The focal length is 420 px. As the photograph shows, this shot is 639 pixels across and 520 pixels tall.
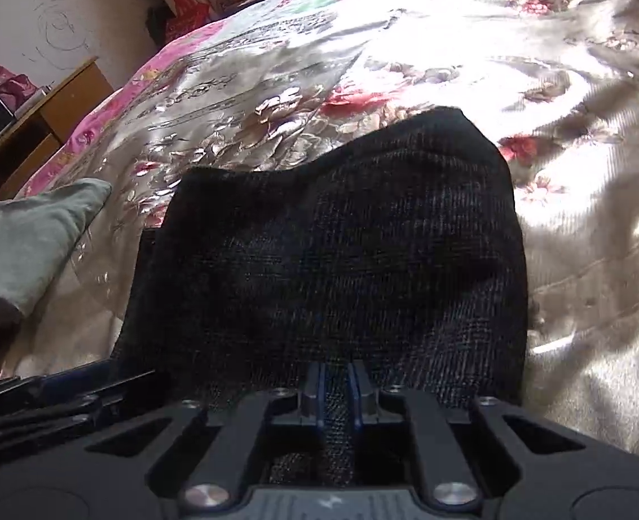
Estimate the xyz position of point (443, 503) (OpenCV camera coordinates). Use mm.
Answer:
(18, 35, 52)

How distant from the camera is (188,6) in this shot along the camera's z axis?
201.2cm

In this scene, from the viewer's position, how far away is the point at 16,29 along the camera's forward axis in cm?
146.1

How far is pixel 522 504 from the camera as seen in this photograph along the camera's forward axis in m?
0.049

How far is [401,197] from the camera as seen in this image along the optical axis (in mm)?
201

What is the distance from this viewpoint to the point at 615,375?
0.138m

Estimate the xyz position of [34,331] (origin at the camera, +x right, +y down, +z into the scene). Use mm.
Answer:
(-285, 69, 347)

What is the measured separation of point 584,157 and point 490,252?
0.409 feet

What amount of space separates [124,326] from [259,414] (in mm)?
167

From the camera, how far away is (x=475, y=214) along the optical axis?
186 millimetres

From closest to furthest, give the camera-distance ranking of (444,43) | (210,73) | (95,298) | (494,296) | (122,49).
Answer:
(494,296) → (95,298) → (444,43) → (210,73) → (122,49)

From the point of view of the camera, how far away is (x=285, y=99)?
1.538 ft

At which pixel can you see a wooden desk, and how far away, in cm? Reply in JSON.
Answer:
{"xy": [52, 119], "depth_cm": 129.2}

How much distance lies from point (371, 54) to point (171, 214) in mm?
346

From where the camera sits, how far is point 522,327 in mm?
160

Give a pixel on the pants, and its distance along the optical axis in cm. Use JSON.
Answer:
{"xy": [335, 243], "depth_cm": 20.2}

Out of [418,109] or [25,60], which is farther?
[25,60]

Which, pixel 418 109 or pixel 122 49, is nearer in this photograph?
pixel 418 109

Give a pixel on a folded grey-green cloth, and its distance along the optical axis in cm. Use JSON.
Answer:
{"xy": [19, 249], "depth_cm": 39.3}

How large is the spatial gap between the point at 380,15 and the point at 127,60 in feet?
7.061
